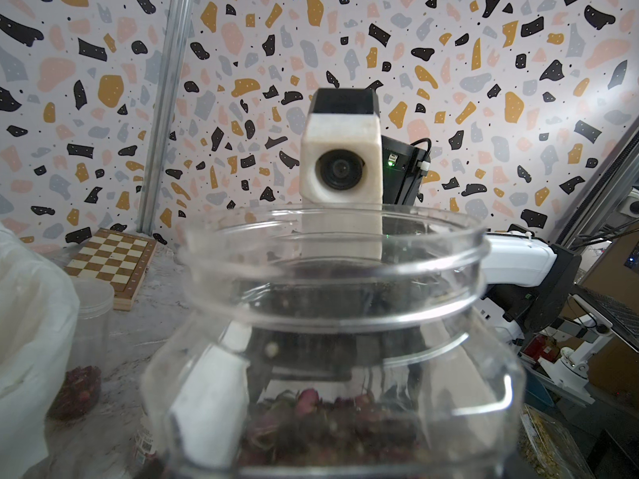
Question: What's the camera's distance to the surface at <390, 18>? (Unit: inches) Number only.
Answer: 24

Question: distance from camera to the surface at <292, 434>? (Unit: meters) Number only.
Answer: 0.07

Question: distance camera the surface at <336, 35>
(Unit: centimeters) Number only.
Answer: 64

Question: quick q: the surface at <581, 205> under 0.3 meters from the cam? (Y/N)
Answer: N

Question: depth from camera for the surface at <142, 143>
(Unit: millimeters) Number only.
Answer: 734

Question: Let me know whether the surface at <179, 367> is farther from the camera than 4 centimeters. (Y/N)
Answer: Y

